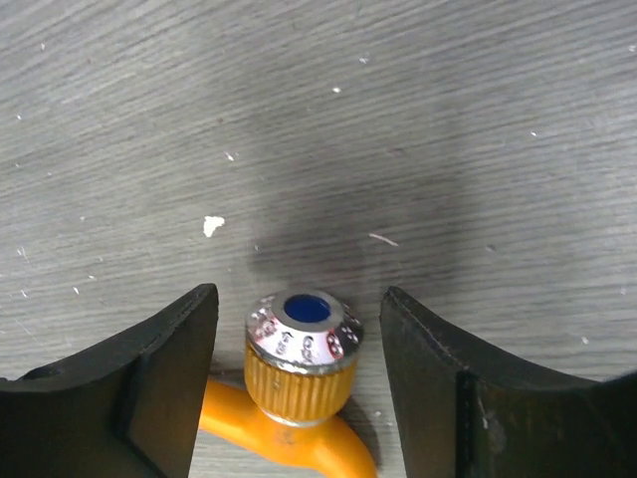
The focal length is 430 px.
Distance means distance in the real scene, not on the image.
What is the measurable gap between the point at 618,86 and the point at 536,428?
105 mm

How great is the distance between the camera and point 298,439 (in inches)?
5.94

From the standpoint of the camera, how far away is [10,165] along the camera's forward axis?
184 mm

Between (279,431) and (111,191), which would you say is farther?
(111,191)

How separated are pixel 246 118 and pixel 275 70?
0.74 inches

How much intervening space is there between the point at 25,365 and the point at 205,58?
188 millimetres

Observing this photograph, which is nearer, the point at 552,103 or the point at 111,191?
the point at 552,103

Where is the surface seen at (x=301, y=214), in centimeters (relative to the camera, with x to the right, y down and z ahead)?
(-0.6, -0.9, 15.2)

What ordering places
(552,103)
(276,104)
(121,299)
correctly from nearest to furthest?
(552,103) → (276,104) → (121,299)

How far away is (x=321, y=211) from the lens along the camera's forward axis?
0.490 ft

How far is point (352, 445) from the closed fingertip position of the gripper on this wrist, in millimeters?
59

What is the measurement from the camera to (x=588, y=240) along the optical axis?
0.129 meters

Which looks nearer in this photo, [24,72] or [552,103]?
[552,103]

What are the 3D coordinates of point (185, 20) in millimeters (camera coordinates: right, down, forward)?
(-45, -74, 144)

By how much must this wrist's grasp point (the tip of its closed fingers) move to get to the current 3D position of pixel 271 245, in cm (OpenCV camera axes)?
(-1.0, -1.7, 1.0)

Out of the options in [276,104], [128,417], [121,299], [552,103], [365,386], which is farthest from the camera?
[121,299]

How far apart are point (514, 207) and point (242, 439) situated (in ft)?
0.412

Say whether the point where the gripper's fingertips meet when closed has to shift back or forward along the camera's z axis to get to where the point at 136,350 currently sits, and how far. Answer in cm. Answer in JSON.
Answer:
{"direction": "back", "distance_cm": 6.0}

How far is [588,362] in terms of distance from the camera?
13.8 centimetres

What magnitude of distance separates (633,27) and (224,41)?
0.382ft

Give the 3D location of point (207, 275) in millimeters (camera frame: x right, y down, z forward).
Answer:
(-44, 15, 170)

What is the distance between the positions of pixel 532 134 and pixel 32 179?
195mm

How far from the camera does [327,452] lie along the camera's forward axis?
0.152 metres

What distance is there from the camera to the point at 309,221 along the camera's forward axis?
0.152m

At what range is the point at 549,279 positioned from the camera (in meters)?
0.134

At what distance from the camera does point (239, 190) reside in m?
0.156

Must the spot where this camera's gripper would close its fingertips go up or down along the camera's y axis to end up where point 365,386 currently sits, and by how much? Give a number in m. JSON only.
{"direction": "down", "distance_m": 0.036}
